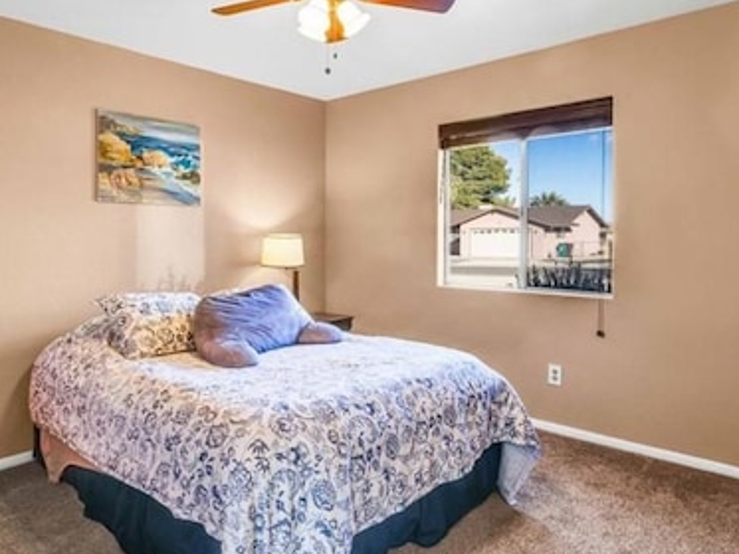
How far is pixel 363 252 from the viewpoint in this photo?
4689 millimetres

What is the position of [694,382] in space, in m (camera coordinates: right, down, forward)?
(1.76, 0.57, 3.25)

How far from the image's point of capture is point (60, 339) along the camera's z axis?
303 centimetres

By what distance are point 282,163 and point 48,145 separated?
1800 mm

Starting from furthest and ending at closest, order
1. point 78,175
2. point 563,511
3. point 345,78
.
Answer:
point 345,78 > point 78,175 > point 563,511

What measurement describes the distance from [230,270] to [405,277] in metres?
1.34

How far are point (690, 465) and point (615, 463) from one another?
0.39 metres

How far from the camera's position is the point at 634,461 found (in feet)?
10.9

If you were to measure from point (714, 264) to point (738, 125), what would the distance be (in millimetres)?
732

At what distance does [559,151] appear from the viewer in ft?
12.3

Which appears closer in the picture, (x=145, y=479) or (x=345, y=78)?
(x=145, y=479)

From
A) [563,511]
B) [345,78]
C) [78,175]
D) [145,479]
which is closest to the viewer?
[145,479]

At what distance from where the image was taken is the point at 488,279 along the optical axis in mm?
4104

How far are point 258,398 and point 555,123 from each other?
2.67 metres

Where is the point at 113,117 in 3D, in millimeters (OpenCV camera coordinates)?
(-1609, -1005, 3391)

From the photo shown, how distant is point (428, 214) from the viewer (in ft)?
14.1

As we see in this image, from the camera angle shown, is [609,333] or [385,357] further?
[609,333]

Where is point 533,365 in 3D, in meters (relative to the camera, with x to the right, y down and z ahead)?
(1.06, 0.57, 3.82)

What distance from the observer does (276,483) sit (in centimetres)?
178

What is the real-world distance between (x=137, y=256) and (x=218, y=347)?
128cm

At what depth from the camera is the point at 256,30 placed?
3.22 meters

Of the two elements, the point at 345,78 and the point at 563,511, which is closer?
the point at 563,511

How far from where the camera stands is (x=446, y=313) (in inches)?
166
